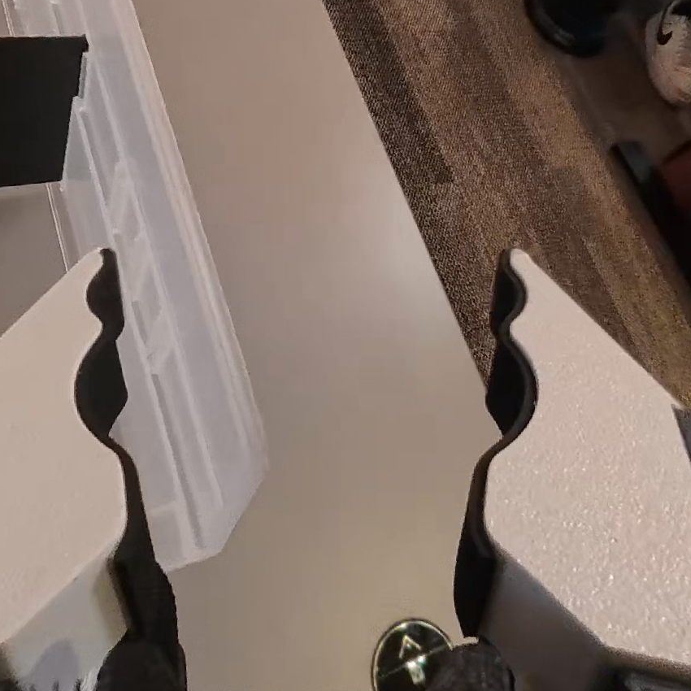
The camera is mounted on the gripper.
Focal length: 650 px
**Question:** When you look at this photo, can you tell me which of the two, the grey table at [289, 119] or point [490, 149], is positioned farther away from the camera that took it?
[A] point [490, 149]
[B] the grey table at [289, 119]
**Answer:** [A]

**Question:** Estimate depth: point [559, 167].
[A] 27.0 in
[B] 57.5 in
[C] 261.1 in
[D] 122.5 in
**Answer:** [B]

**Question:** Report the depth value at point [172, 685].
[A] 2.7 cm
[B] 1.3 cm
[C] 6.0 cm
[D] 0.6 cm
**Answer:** [C]

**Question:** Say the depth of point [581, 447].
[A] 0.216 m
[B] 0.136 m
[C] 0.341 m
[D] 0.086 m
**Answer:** [D]

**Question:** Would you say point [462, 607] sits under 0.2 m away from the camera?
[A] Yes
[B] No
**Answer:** [A]

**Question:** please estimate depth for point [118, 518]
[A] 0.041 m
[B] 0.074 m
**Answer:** [B]

